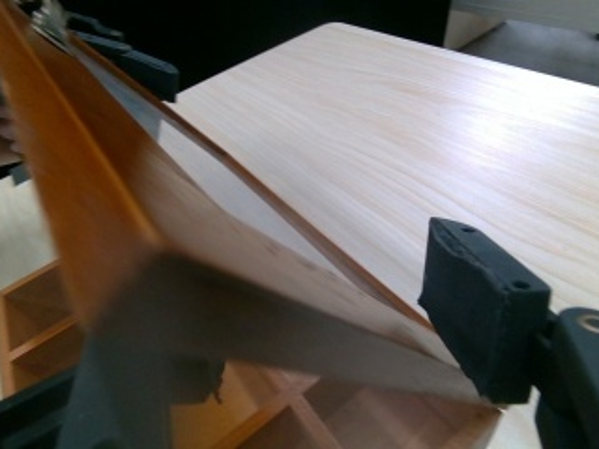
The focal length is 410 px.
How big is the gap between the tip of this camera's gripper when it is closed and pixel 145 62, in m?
0.226

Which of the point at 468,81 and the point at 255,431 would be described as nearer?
the point at 255,431

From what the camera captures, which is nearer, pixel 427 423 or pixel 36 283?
pixel 427 423

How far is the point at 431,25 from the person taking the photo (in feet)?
4.569

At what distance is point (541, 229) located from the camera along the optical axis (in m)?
0.304

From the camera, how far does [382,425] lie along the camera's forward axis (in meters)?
0.225

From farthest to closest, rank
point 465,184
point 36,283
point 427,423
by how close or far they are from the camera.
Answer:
point 465,184 → point 36,283 → point 427,423

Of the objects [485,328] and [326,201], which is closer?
[485,328]

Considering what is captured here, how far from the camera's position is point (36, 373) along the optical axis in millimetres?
252

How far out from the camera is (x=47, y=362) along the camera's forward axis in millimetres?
257

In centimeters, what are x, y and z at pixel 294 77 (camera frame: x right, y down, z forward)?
(-0.6, -20.3, 56.1)

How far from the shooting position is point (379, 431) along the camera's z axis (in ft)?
0.731

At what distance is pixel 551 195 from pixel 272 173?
248 millimetres

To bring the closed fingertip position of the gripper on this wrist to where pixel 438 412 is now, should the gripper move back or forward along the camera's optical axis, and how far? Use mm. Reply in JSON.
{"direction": "forward", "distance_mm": 110}

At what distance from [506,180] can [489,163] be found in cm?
2.6

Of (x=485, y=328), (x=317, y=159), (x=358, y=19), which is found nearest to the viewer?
(x=485, y=328)

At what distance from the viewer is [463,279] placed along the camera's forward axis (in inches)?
3.04

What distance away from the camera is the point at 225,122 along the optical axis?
0.511 meters

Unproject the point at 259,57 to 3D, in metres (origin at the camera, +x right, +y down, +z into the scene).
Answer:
(-0.063, -0.264, 0.639)

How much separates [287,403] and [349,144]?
0.956 feet

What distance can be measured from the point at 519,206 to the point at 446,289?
0.927ft

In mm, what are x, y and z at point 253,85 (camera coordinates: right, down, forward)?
(-64, -196, 570)

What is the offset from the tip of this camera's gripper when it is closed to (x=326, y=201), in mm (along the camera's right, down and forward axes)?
(17, -28, 259)

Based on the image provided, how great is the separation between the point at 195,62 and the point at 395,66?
0.655 meters

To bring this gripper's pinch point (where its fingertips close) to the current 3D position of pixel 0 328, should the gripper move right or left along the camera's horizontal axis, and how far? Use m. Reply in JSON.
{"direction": "left", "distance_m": 0.203}

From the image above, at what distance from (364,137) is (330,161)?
50mm

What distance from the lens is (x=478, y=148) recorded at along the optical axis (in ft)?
1.259
